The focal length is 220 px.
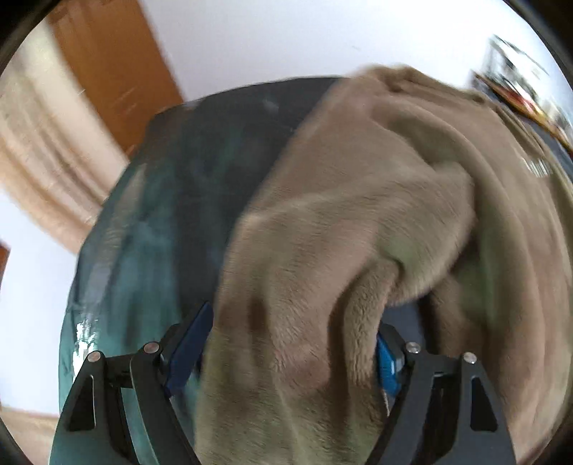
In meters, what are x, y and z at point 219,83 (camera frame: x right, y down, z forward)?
(-0.460, -1.169, 1.247)

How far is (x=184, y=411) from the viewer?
3.82 inches

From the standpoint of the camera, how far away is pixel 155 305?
0.451 feet

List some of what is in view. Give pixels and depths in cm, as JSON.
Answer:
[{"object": "teal-dark cover", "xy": [161, 215], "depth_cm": 18.0}]

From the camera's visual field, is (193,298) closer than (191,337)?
No

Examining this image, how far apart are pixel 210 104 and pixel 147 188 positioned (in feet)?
0.608

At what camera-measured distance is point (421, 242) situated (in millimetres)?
93

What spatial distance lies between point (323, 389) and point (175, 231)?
155 mm

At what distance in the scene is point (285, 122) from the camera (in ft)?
0.724

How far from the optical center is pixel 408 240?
0.096 metres

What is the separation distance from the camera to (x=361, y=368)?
0.079 metres

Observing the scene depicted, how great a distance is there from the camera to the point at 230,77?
1207 mm

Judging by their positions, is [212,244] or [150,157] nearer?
[212,244]

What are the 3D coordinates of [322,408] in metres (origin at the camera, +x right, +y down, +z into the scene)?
(0.018, 0.073, 0.076)

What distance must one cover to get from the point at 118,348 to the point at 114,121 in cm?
121.0

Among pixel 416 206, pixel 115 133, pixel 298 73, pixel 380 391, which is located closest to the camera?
pixel 380 391

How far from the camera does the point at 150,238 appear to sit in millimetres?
170

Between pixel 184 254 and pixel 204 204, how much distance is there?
0.152ft
